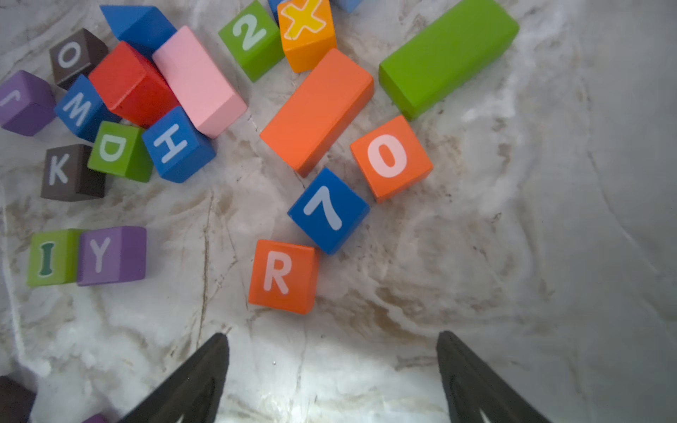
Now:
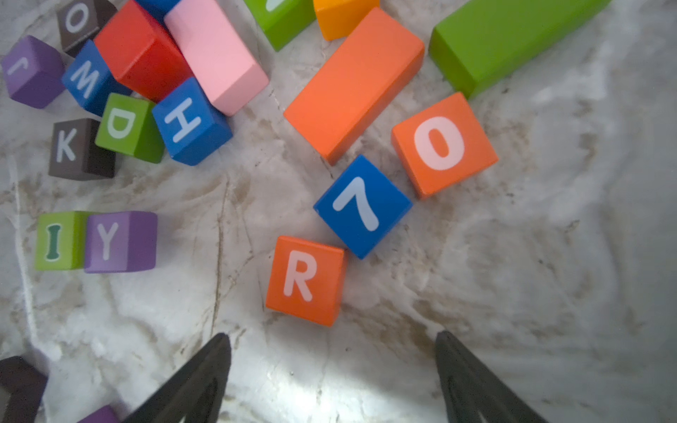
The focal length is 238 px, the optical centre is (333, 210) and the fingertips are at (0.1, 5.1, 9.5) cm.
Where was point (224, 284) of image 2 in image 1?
[210, 288]
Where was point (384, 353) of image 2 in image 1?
[354, 336]
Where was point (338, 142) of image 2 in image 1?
[307, 158]
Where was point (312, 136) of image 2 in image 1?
[285, 153]
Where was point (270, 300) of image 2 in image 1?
[252, 296]
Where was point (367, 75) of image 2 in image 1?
[328, 102]
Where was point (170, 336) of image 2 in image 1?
[160, 340]
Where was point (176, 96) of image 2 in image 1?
[164, 122]
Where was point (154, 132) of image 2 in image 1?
[144, 154]
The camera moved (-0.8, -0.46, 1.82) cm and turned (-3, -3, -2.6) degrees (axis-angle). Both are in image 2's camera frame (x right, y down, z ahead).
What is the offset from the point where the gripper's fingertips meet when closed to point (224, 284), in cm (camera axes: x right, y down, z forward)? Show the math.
In image 1: (210, 288)
Lens distortion: small, but non-square pixels can throw off triangulation
Depth: about 12.1 cm
Right of the camera: about -5.6 cm
Down from the camera: about 3.5 cm
Offset = (right, down, depth) - fingertips = (-5.6, 3.5, 12.1) - (0.1, 5.1, 9.5) = (-5.7, -1.6, 2.6) cm
Would closing now pinch that exact spot? no
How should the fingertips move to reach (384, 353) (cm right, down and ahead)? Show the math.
In image 1: (354, 336)
Lens distortion: small
Without the rotation = (354, 336) rotated by (3, 3, 2.6) degrees = (361, 322)
Shift in y = 322 - 353 = -31 px
Pixels from centre = 322 - 210 = 112 px
Depth = (focal length * move down - pixels from centre * move ahead) / shift = (238 * (-0.46) - 112 * 1.82) / (-31) = (-109.48 - 203.84) / (-31) = -313.32 / (-31) = 10.1 cm
Right of the camera: about 2.2 cm
Down from the camera: about 5.7 cm
Offset = (right, down, depth) - fingertips = (2.2, 5.7, 10.1) - (0.1, 5.1, 9.5) = (2.1, 0.6, 0.6) cm
Would closing now pinch that exact spot? maybe
